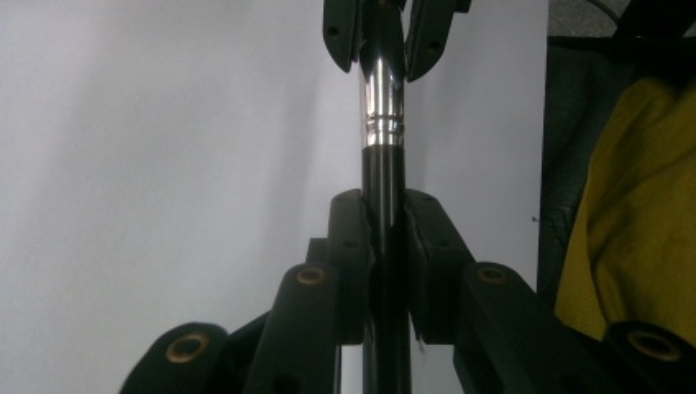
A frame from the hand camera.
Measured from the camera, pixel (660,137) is 22.7 centimetres away.
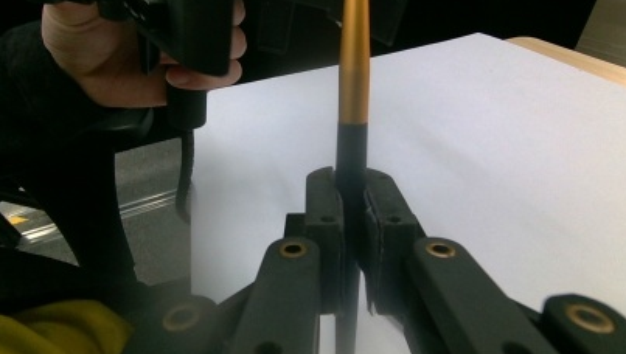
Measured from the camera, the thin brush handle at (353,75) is 8.6 centimetres away.
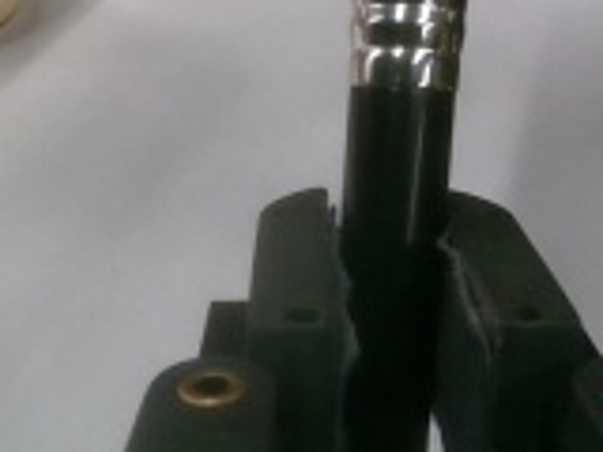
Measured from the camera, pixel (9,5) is 31.3 centimetres away.
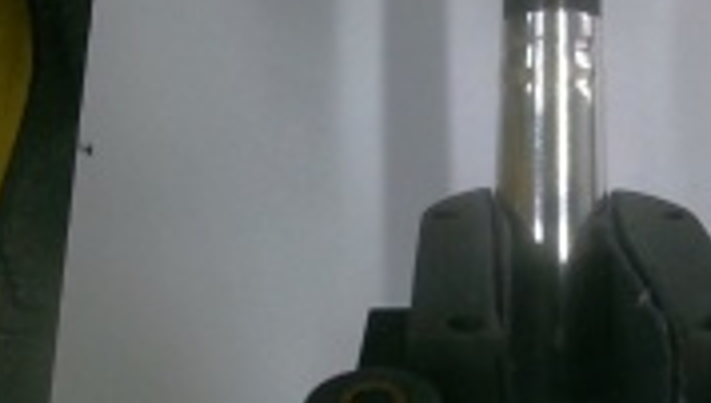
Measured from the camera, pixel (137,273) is 17.0 centimetres away.
